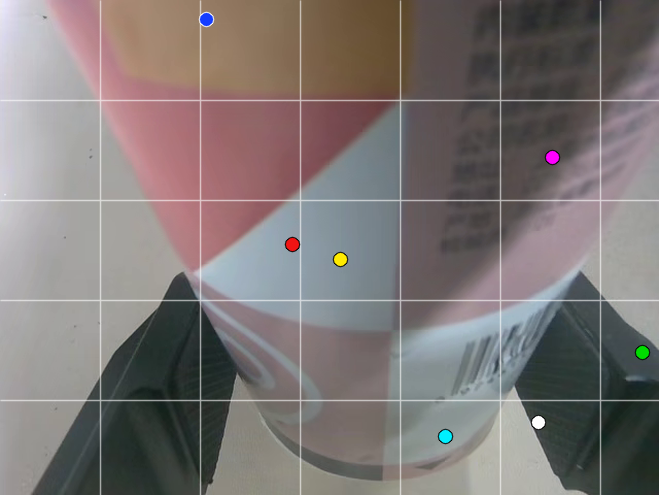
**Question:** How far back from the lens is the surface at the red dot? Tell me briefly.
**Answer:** 2 inches from the camera.

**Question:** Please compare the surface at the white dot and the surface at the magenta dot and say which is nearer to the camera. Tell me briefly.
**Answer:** The surface at the magenta dot sits closer.

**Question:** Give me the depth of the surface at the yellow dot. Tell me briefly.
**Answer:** 2 inches, roughly.

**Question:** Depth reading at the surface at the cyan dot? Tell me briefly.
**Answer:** 3 inches from the camera.

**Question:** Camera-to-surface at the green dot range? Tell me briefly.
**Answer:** It's about 2 inches away.

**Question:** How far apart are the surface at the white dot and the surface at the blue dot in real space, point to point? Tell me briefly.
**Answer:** approx 3 inches

